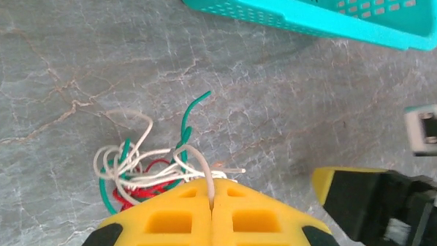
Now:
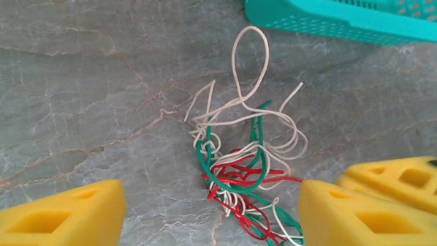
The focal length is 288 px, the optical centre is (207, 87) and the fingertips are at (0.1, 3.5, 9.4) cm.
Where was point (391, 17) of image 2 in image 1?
[326, 14]
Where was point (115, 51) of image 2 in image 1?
[13, 29]
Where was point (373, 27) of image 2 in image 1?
[307, 23]
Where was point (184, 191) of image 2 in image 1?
[99, 193]
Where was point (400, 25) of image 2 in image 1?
[334, 23]
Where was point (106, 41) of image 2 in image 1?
[1, 15]
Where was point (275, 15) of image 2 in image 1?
[210, 0]
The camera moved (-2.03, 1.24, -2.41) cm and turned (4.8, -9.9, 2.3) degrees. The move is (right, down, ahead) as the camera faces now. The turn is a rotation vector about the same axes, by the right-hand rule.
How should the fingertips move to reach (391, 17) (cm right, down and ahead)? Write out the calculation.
Same point in image 1: (326, 14)
Lens distortion: small
Without the rotation = (326, 14) rotated by (-4.8, 9.9, -2.3) degrees = (383, 28)
Parallax in y = 28 − 17 = 11 px
Pixels from centre = 28 − 87 = -59 px
Depth = (focal length × move down − pixels from centre × move ahead) / parallax = (288 × 1.24 − (-59) × (-2.41)) / 11 = (357.12 − 142.19) / 11 = 214.93 / 11 = 19.5 cm
Right of the camera = (x − centre x) × depth / focal length = (391 − 207) × 19.5 / 288 = 12.5 cm
Down from the camera = (y − centre y) × depth / focal length = (17 − 87) × 19.5 / 288 = -4.7 cm
Offset = (right, down, depth) − fingertips = (12.5, -4.7, 19.5) − (0.1, 3.5, 9.4) = (12.4, -8.2, 10.1) cm
Is that point where the fingertips would close? no
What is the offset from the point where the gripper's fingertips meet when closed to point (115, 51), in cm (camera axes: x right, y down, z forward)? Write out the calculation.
Same point in image 1: (13, 29)
Lens distortion: small
Without the rotation = (13, 29) rotated by (-4.8, 9.9, -2.3) degrees = (79, 64)
Parallax in x = 79 − 115 = -36 px
Pixels from centre = 79 − 207 = -128 px
Depth = (focal length × move right − pixels from centre × move ahead) / parallax = (288 × (-2.03) − (-128) × (-2.41)) / (-36) = (-584.64 − 308.48) / (-36) = -893.12 / (-36) = 24.8 cm
Right of the camera = (x − centre x) × depth / focal length = (115 − 207) × 24.8 / 288 = -7.9 cm
Down from the camera = (y − centre y) × depth / focal length = (51 − 87) × 24.8 / 288 = -3.1 cm
Offset = (right, down, depth) − fingertips = (-7.9, -3.1, 24.8) − (0.1, 3.5, 9.4) = (-8.0, -6.6, 15.4) cm
Is that point where the fingertips would close? no
